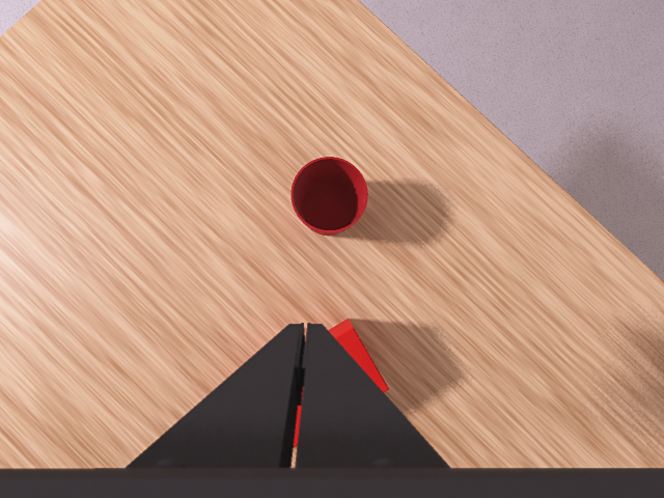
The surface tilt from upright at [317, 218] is 90 degrees.
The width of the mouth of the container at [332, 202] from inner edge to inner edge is 4.6 cm.
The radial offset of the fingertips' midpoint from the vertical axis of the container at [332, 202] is 7.2 cm.
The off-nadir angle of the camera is 4 degrees.
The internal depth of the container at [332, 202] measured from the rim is 4.4 cm.
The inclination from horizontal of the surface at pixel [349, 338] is 1 degree.
